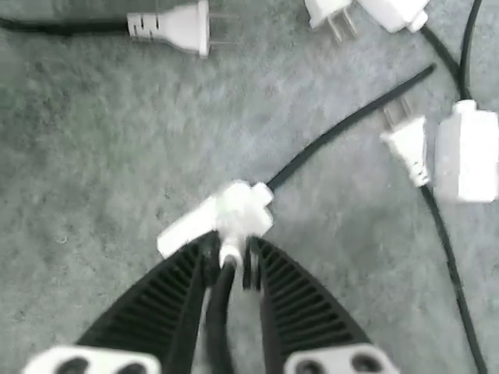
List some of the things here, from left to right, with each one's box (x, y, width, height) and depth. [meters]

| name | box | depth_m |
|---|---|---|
| black power cord | [0, 18, 128, 19] | 0.165 |
| black power cord | [267, 64, 169, 127] | 0.189 |
| black power cord | [420, 185, 68, 189] | 0.212 |
| black power cord | [420, 24, 40, 63] | 0.214 |
| white extension cord socket | [434, 100, 65, 103] | 0.190 |
| black power cord | [458, 0, 24, 100] | 0.217 |

